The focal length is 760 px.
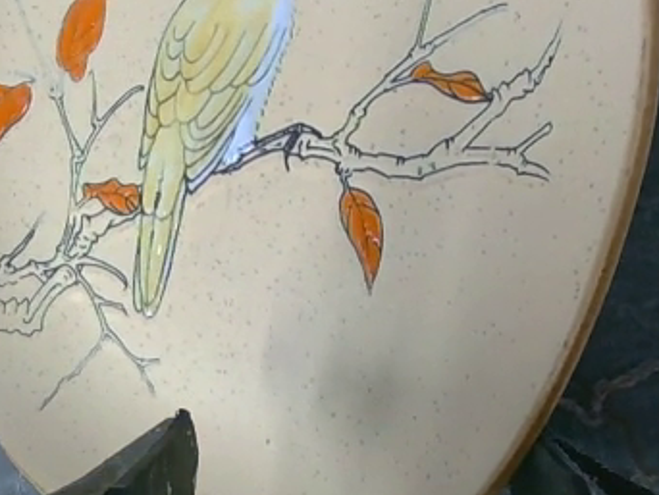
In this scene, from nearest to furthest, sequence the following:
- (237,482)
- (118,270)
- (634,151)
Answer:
(634,151) → (237,482) → (118,270)

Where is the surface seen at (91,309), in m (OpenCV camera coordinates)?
(-0.064, 0.017, 0.206)

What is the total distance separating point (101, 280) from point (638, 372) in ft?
0.452

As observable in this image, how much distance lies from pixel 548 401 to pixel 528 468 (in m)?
0.015

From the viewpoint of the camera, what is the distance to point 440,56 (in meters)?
0.147

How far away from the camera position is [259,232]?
0.175 metres

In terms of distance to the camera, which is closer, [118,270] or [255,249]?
[255,249]

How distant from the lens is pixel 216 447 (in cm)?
17.9

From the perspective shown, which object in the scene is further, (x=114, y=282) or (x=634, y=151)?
(x=114, y=282)

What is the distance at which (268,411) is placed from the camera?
0.565 feet

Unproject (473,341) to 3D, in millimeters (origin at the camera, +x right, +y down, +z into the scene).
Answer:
(26, 17, 137)

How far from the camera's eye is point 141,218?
0.645 feet

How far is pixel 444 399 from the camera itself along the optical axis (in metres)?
0.141

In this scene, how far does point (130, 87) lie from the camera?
19.7 cm

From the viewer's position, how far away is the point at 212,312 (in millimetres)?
183

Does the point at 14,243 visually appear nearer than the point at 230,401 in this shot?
No

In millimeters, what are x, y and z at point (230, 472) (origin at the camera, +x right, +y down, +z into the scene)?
(-23, 53, 174)

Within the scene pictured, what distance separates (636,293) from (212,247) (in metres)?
0.097

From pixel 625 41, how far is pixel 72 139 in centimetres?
14.7

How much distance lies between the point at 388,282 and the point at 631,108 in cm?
5.9

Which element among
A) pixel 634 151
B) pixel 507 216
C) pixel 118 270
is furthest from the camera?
pixel 118 270

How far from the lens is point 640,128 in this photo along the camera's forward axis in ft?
0.371

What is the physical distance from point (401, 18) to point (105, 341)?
0.114 metres
